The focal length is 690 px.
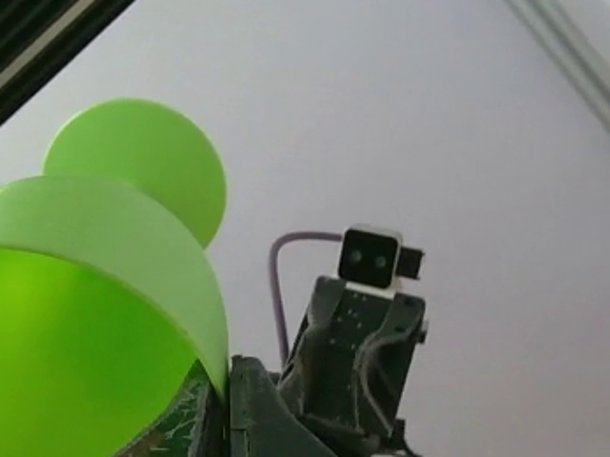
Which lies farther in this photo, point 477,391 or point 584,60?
point 477,391

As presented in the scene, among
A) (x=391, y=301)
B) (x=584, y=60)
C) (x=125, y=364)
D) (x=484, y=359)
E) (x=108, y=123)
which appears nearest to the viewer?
(x=125, y=364)

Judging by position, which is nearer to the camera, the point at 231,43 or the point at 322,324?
the point at 322,324

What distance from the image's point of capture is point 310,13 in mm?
823

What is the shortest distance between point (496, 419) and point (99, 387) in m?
0.741

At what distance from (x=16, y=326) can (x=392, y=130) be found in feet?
2.258

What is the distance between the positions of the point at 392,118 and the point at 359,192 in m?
0.093

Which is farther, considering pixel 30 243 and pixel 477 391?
pixel 477 391

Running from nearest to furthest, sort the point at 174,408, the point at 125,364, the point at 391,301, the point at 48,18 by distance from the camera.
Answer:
the point at 174,408
the point at 125,364
the point at 391,301
the point at 48,18

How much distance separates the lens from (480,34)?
2.629 feet

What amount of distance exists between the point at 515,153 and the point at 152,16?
1.518 ft

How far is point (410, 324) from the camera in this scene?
0.447m

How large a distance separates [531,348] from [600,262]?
124mm

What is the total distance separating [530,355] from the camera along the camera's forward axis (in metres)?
0.822

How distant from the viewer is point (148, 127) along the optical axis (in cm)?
26.3

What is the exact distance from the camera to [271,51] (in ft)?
2.732

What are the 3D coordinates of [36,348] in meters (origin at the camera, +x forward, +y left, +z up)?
(0.172, 0.070, -0.031)

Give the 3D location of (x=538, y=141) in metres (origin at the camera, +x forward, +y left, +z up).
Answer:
(0.802, -0.261, 0.097)

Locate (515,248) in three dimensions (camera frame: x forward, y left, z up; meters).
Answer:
(0.815, -0.242, -0.024)

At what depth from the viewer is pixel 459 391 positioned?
32.95 inches

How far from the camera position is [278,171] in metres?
0.842

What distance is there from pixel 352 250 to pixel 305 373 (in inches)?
5.91

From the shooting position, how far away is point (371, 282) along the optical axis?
1.654 ft
